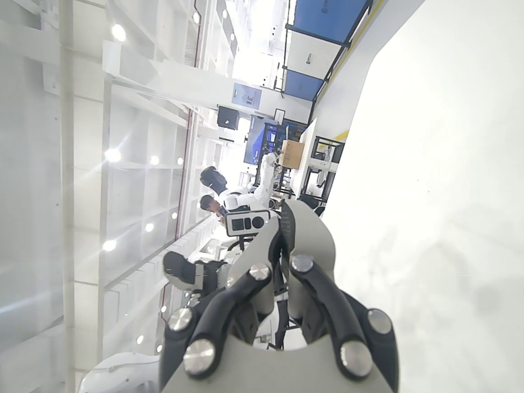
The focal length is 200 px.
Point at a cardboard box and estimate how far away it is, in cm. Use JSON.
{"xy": [291, 157], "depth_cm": 181.4}
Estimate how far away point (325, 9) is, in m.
2.683
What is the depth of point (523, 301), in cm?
13.8
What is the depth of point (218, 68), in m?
4.807
